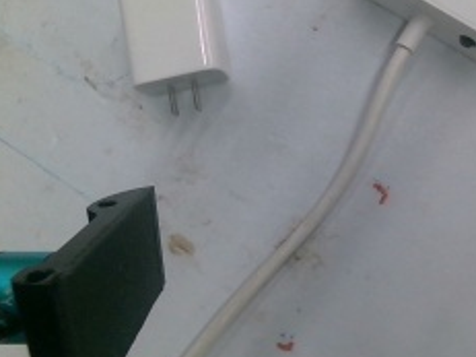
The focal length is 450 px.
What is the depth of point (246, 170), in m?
0.24
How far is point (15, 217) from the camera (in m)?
0.26
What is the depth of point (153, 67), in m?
0.22
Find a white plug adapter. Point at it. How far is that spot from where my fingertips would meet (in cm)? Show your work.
Where the fingertips would meet: at (337, 236), depth ≈ 11.4 cm
White plug adapter: at (172, 23), depth ≈ 21.9 cm
Ahead = object depth − fingertip depth = 21.9 − 11.4 = 10.5 cm
Right of the fingertips ≈ -7.2 cm
Down from the fingertips ≈ -9.7 cm
Distance = √(ahead² + right² + down²) = √(10.5² + (-7.2)² + (-9.7)²) = 16.0 cm
